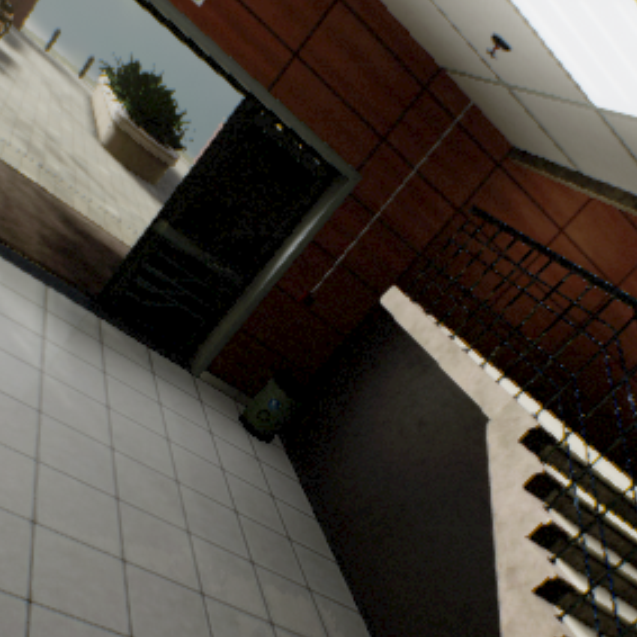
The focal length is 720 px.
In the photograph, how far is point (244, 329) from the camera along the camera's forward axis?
21.3 feet

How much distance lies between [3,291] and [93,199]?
7684mm

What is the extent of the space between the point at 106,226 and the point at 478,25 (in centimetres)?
805

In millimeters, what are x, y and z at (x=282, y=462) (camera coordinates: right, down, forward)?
(-335, 1293, 6235)

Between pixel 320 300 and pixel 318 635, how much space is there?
10.5ft

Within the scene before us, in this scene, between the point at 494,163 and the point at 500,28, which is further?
the point at 494,163

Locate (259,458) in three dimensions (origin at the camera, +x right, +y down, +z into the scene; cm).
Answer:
(-51, 119, 594)

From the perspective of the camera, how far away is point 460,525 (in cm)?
478

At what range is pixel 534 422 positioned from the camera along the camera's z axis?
4.70 meters

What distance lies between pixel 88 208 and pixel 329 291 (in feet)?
21.0

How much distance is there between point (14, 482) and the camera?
3.32 metres

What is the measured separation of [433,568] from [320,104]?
3.61 meters

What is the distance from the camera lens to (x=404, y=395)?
5944 mm

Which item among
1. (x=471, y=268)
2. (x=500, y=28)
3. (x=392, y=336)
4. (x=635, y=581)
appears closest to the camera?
(x=500, y=28)

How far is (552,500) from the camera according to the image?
173 inches

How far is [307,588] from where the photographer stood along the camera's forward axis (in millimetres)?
4566

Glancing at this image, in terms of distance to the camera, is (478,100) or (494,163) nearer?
(478,100)

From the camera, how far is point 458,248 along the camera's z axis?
6823 millimetres

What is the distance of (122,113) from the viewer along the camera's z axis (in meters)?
17.6

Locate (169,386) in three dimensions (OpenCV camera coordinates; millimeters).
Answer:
(-1245, 581, 5850)

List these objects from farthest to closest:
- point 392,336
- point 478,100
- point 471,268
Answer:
1. point 471,268
2. point 392,336
3. point 478,100

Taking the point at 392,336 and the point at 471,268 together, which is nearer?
the point at 392,336

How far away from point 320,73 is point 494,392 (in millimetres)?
2781
